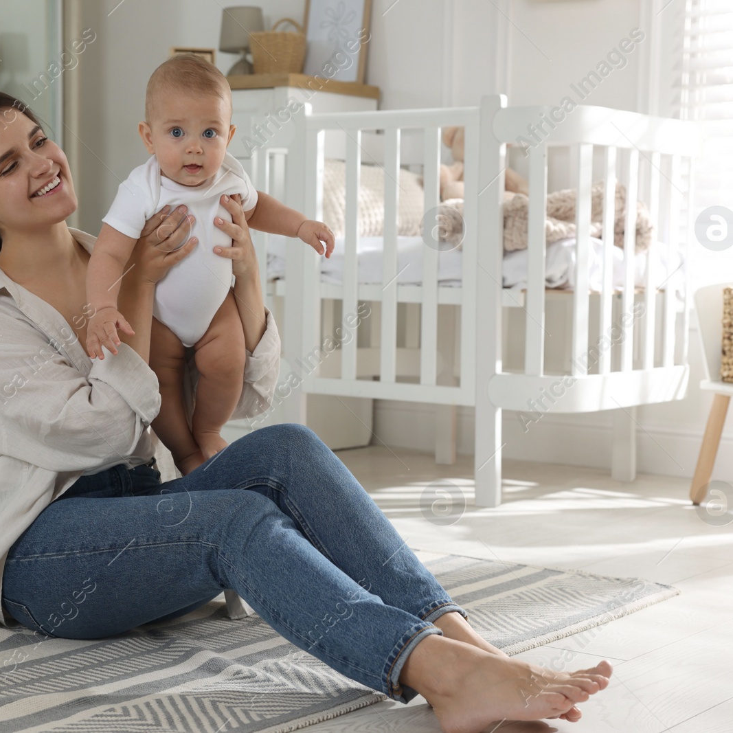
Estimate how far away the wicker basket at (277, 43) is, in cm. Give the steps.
Endpoints: (250, 46), (306, 46)
True size ≈ 17.1 cm
Size in pixels = 306 − 250 = 56 px
Focal length ≈ 1120 px
Distance from the camera = focal length × true size / size in pixels = 1120 × 17.1 / 56 = 342.0 cm
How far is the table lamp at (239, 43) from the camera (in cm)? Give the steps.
Endpoints: (244, 6), (237, 75)
True size ≈ 21.8 cm
Size in pixels = √((244 − 237)² + (75 − 6)²) = 69 px
Distance from the camera = focal length × true size / size in pixels = 1120 × 21.8 / 69 = 353.9 cm
